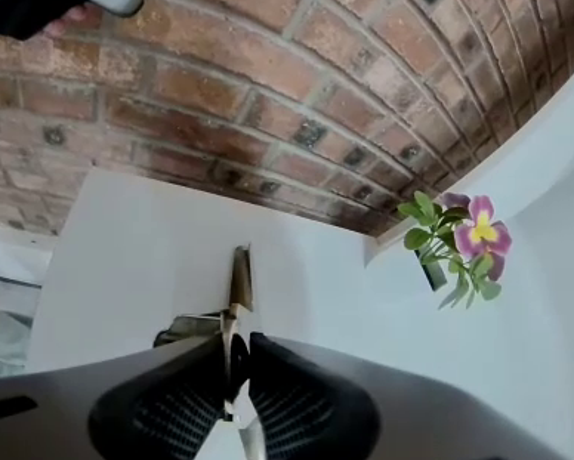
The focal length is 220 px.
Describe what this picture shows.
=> A gripper with dark, ridged fingertips is over a white surface near a thin brownish object, with a pink and yellow flower to the right and a brick-patterned surface at the top.
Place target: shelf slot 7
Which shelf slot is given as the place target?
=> Slot 7
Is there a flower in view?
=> Yes, there is.
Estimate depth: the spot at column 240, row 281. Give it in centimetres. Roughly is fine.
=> The spot at column 240, row 281 sits about 16 cm away.
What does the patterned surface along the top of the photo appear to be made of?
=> It appears to be made of reddish-brown bricks with mortar between them.
